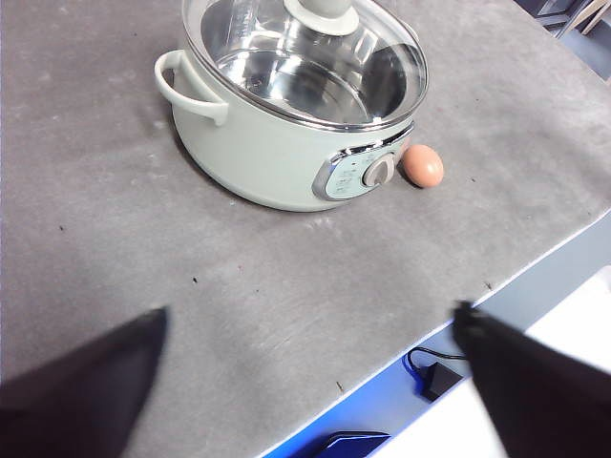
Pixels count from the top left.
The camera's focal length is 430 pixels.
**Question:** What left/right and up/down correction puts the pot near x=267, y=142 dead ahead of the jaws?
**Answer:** 3.8 cm left, then 1.2 cm up

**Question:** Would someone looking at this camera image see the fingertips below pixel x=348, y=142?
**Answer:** yes

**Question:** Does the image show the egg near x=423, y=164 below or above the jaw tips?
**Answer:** above

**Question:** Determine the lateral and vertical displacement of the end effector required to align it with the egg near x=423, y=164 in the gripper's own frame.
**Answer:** 13.3 cm right, then 3.8 cm down

